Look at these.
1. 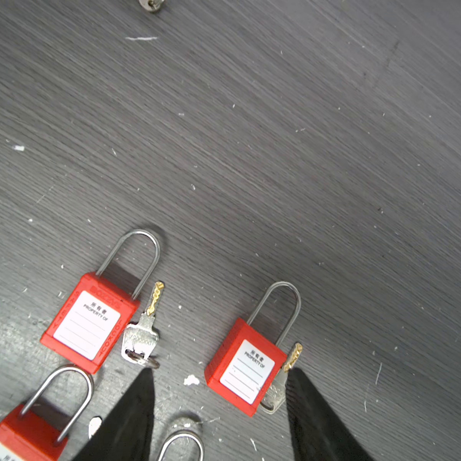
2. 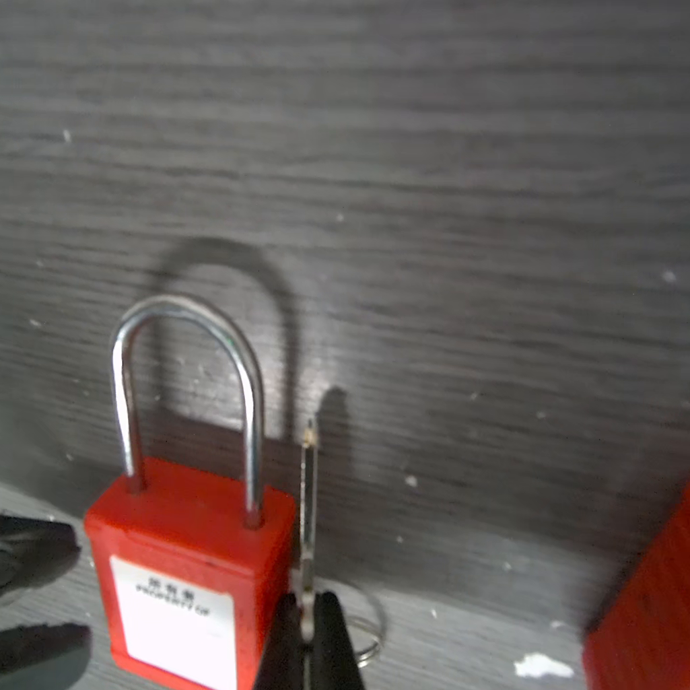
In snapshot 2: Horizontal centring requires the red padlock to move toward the right.
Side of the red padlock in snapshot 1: left.
